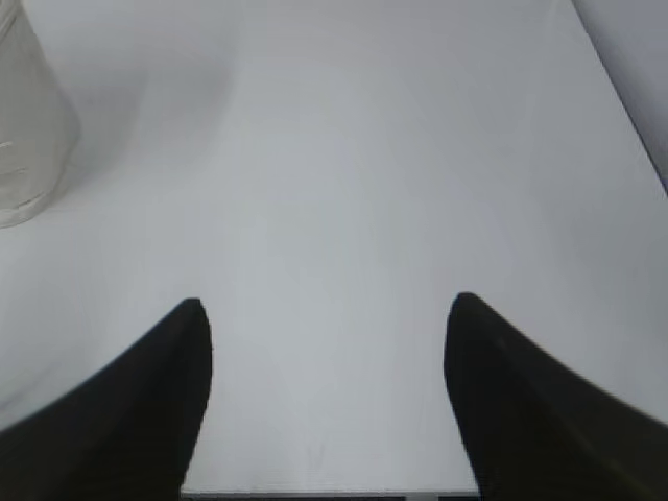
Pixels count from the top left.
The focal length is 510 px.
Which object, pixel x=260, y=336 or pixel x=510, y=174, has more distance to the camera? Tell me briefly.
Probably pixel x=510, y=174.
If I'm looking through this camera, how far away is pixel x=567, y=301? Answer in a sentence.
I'd say 37.5 cm.
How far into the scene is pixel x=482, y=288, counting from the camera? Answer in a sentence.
It's roughly 38.0 cm from the lens.
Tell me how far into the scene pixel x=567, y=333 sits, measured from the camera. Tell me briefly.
About 36.1 cm.
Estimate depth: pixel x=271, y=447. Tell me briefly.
Maybe 31.7 cm.
